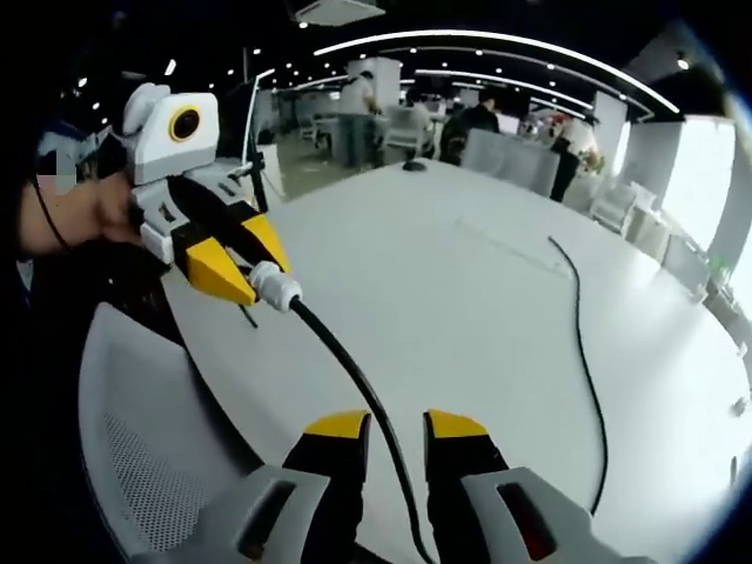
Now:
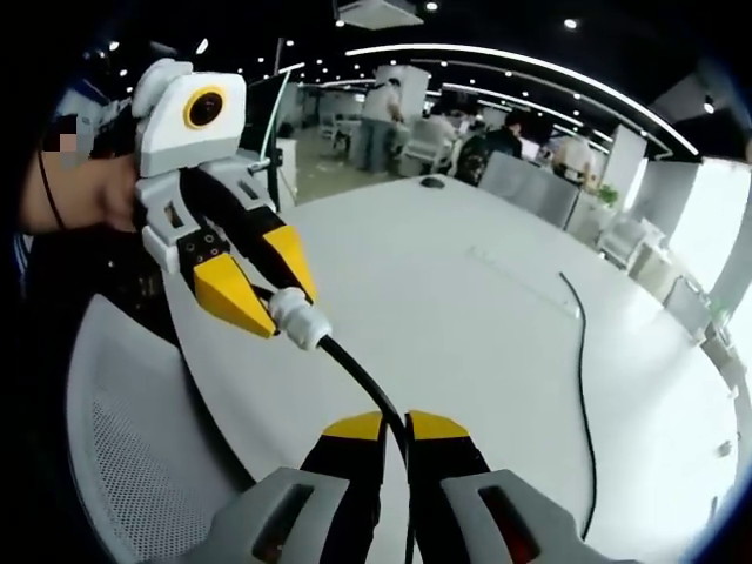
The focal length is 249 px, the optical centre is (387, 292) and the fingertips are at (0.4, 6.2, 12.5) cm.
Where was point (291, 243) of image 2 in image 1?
[266, 227]
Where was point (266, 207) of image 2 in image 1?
[242, 201]
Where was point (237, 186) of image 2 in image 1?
[218, 187]
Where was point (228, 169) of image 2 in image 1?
[208, 174]
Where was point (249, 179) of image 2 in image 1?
[228, 181]
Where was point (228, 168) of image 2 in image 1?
[208, 173]
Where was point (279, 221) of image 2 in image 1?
[254, 211]
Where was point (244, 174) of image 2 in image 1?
[223, 177]
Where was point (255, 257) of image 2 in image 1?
[237, 244]
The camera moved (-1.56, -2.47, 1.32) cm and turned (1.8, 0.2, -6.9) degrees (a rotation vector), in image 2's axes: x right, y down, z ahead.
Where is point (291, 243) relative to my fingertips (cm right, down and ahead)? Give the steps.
Match in image 1: (266, 227)
Lens distortion: too large to triangulate
Depth ≈ 13.2 cm
Right of the camera ≈ -5.4 cm
Down from the camera ≈ -2.7 cm
Offset = (right, down, depth) - fingertips = (-5.4, -2.7, 13.2) - (0.4, 6.2, 12.5) = (-5.8, -8.9, 0.7) cm
Is that point where the fingertips would close? no
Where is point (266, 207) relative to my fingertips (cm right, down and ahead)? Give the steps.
Match in image 1: (242, 201)
Lens distortion: too large to triangulate
Depth ≈ 13.7 cm
Right of the camera ≈ -7.6 cm
Down from the camera ≈ -5.3 cm
Offset = (right, down, depth) - fingertips = (-7.6, -5.3, 13.7) - (0.4, 6.2, 12.5) = (-8.0, -11.5, 1.2) cm
Is that point where the fingertips would close? no
